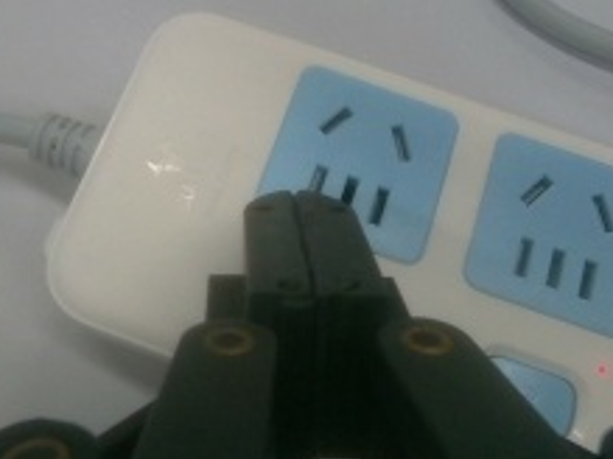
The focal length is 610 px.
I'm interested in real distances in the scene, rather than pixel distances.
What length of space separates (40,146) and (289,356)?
0.081 m

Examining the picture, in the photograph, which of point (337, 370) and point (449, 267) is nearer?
point (337, 370)

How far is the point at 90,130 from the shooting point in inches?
5.02

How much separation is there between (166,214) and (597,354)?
8.4cm

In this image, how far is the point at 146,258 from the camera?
0.369 feet

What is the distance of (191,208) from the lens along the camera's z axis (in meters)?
0.116

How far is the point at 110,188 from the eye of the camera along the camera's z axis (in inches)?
4.52

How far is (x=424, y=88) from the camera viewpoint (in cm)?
12.9

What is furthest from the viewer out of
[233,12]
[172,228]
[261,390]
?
[233,12]

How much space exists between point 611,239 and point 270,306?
0.081m

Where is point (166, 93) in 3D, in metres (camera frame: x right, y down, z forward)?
(-0.029, -0.028, 0.122)

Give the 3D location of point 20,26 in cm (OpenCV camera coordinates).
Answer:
(-7.6, -5.4, 15.1)

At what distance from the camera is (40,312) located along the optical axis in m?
0.135

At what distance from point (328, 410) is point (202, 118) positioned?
0.065 metres

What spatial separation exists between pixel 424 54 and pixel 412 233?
6.6 cm

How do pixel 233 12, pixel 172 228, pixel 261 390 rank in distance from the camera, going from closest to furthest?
pixel 261 390, pixel 172 228, pixel 233 12

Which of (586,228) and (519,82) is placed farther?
(519,82)

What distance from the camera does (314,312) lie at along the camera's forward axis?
0.077m

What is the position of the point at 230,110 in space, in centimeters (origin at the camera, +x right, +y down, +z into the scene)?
(-1.6, -2.4, 12.2)

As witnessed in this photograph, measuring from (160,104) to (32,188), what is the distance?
45mm

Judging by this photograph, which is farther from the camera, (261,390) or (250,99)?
(250,99)

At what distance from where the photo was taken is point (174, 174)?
117 mm

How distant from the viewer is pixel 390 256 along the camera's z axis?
0.119 m
